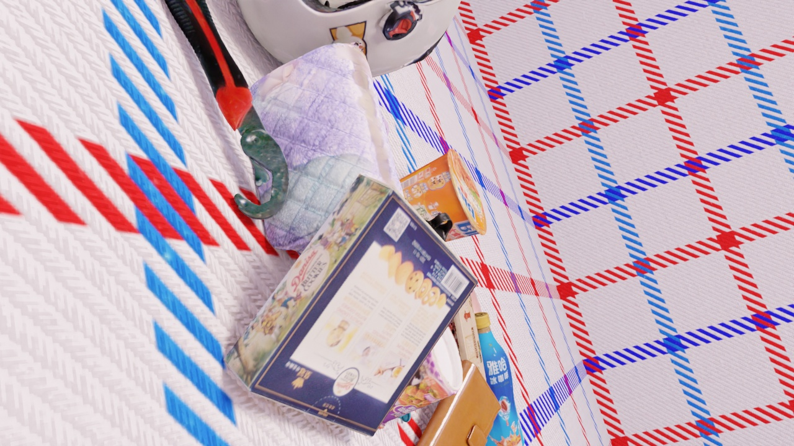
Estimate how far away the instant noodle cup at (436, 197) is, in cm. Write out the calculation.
Endpoints: (437, 158), (482, 235)
Actual size ≈ 14.7 cm
Size in pixels = √((482 − 437)² + (235 − 158)²) = 89 px
Focal length ≈ 570 px
Distance = focal length × actual size ÷ size in pixels = 570 × 14.7 ÷ 89 = 94.1 cm
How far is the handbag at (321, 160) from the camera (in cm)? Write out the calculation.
Endpoints: (262, 77), (304, 248)
Actual size ≈ 17.5 cm
Size in pixels = √((304 − 262)² + (248 − 77)²) = 176 px
Distance = focal length × actual size ÷ size in pixels = 570 × 17.5 ÷ 176 = 56.7 cm
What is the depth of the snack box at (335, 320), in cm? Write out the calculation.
Endpoints: (408, 204), (266, 398)
Actual size ≈ 20.7 cm
Size in pixels = √((408 − 266)² + (398 − 204)²) = 240 px
Distance = focal length × actual size ÷ size in pixels = 570 × 20.7 ÷ 240 = 49.2 cm
